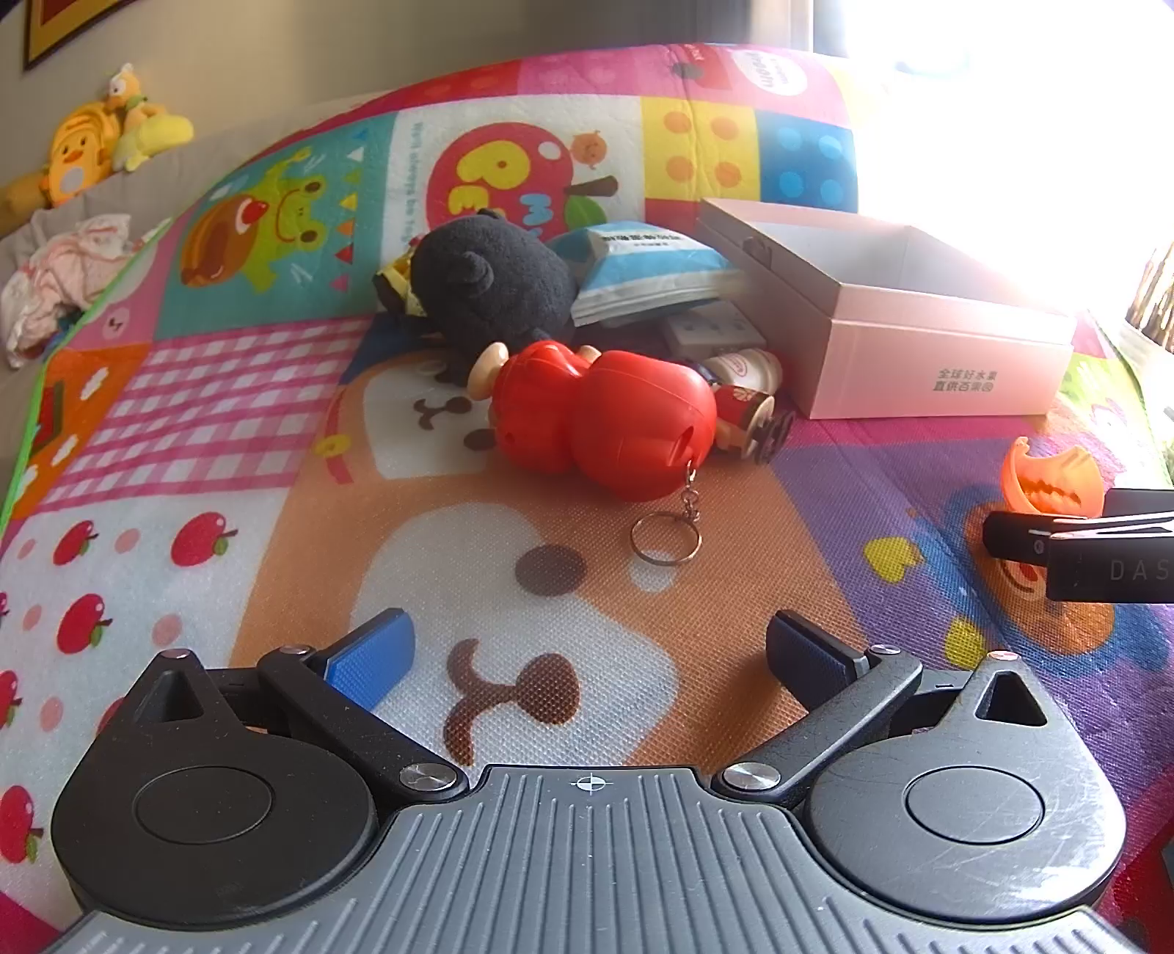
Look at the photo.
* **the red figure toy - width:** 39 mm
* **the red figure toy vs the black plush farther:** the black plush
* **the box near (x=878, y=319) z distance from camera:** 207 mm
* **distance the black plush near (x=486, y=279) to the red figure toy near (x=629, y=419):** 101 mm
